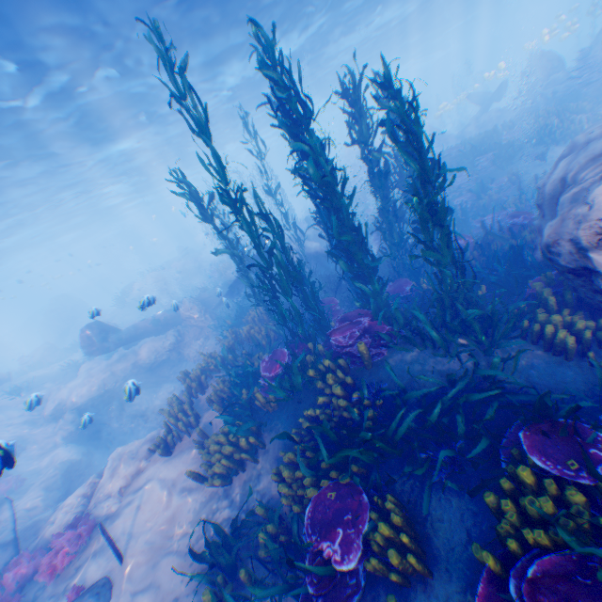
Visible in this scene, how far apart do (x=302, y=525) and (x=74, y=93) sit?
18.8 metres

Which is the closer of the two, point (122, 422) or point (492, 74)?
point (122, 422)

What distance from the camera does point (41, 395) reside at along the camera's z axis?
10383 millimetres

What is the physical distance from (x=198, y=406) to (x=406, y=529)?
7.20 meters

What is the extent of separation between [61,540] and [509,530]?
9.56 m

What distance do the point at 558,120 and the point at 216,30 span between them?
18760mm

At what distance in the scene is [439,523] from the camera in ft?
13.5

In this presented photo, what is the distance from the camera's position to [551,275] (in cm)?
587

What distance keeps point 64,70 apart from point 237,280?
11.0 metres

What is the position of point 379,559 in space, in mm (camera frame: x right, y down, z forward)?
(1078, 3545, 4133)

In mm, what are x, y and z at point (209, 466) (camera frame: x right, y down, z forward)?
(-2163, 3893, 7098)

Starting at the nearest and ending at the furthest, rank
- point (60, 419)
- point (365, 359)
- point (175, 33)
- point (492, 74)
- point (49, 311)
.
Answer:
point (365, 359) → point (175, 33) → point (60, 419) → point (492, 74) → point (49, 311)

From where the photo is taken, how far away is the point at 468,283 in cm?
613

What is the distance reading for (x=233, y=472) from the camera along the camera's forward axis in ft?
22.9

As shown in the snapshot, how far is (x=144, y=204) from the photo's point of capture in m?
52.1

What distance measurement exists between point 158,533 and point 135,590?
0.97 m

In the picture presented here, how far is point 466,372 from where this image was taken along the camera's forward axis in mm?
5414

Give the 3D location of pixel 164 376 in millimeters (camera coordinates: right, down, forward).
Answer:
(-8461, 4681, 18609)

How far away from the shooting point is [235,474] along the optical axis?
7.04 meters

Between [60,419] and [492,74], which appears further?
[492,74]

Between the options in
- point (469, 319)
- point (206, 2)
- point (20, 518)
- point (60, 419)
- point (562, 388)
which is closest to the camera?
point (562, 388)

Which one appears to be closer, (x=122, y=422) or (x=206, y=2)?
(x=206, y=2)

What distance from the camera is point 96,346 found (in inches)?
638
